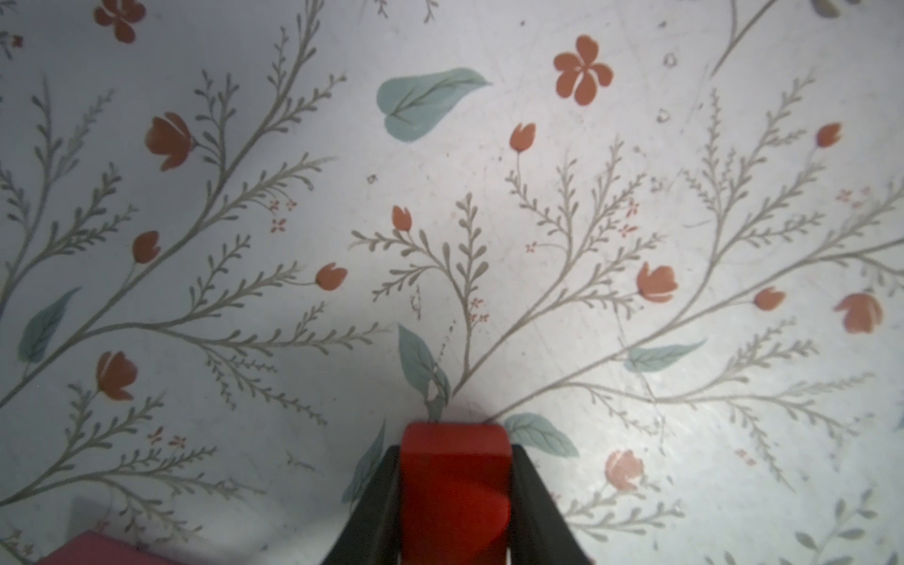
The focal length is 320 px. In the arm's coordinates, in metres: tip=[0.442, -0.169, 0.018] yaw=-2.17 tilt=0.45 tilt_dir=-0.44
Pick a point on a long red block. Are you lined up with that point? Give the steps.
Long red block: at (456, 457)
Spot straight below the gripper: (451, 461)
Gap right in the picture ≈ 0.002 m
Gap up in the picture ≈ 0.008 m
Picture right, in the arm's axes = (cos(yaw), sin(yaw)) = (cos(-2.17), sin(-2.17)) = (-0.564, -0.826)
Picture up, in the arm's axes = (-sin(yaw), cos(yaw)) = (0.826, -0.564)
Move = gap right × picture right + gap up × picture up = 0.002 × (-0.564, -0.826) + 0.008 × (0.826, -0.564) = (0.005, -0.006) m
Goal = tip + move = (0.442, -0.169) + (0.005, -0.006) = (0.447, -0.175) m
Distance to move = √(0.005² + (-0.006)²) = 0.008 m
Lined up (within 0.02 m)? 0.008 < 0.02, so yes
